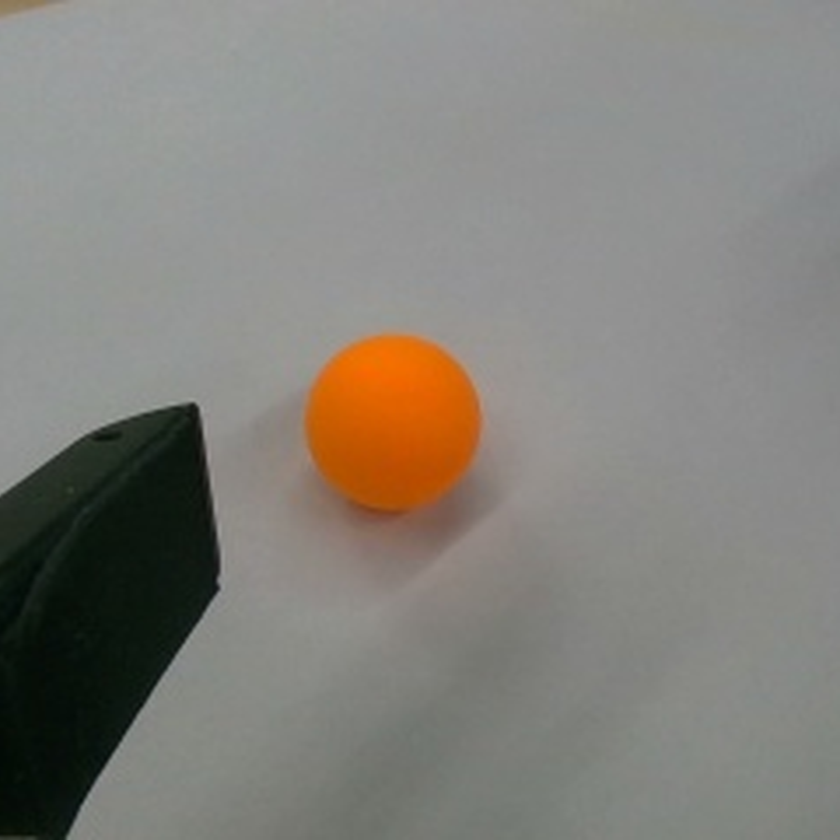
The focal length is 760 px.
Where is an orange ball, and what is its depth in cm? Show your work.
Position in the image: (390, 407)
Edge pixels: (306, 423), (481, 423)
Size in the image = 481 - 306 = 175 px
True size: about 3.9 cm
Distance = focal length * true size / size in the image = 760 * 3.9 / 175 = 16.9 cm
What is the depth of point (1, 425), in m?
0.19
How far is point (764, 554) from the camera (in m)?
0.19
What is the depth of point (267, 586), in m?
0.17
